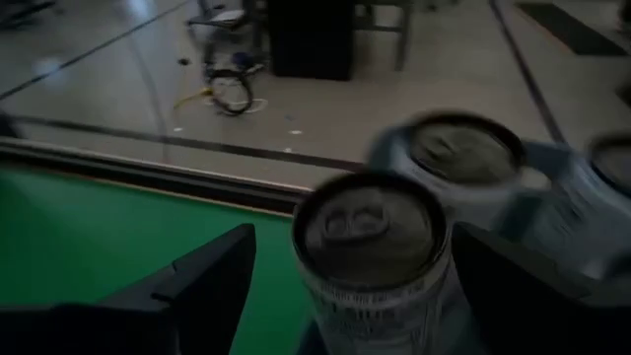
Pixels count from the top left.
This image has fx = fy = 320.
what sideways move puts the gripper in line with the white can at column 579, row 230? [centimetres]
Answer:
right by 10.4 centimetres
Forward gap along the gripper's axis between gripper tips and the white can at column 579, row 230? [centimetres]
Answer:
2.6 centimetres
